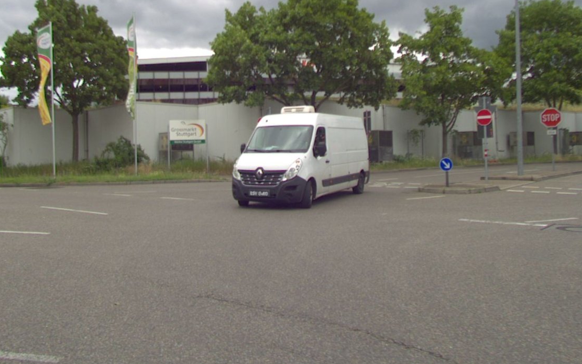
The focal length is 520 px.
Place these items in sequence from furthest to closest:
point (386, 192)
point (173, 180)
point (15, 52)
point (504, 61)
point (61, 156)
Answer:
point (504, 61) → point (61, 156) → point (15, 52) → point (173, 180) → point (386, 192)

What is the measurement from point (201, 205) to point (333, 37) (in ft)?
59.6

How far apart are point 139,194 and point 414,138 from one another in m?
26.8

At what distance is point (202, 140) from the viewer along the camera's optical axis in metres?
29.0

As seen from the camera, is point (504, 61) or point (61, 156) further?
point (504, 61)

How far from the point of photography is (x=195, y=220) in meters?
10.3

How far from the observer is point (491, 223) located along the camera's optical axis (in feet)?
31.8

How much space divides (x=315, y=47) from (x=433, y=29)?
12765 millimetres

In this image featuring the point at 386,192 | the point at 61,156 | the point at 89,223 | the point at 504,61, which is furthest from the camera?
the point at 504,61

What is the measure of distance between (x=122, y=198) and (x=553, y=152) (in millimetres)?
42231

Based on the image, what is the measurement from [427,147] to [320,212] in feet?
106

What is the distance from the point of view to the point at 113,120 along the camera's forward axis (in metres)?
32.9

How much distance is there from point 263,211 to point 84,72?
2105 centimetres

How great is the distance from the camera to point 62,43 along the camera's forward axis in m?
31.1

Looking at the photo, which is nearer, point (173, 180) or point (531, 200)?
point (531, 200)

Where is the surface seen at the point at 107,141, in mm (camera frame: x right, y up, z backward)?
(-12155, 2605, -33561)

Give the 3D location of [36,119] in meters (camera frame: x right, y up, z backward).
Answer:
(-16.91, 3.97, -33.10)

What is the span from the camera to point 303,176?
12.5 metres

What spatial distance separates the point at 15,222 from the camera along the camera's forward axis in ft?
34.2

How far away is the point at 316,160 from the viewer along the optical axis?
13178 millimetres

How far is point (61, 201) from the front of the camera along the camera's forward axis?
14710mm

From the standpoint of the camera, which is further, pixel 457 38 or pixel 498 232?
pixel 457 38

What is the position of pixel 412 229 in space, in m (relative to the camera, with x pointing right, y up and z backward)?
(2.01, -0.75, -9.08)
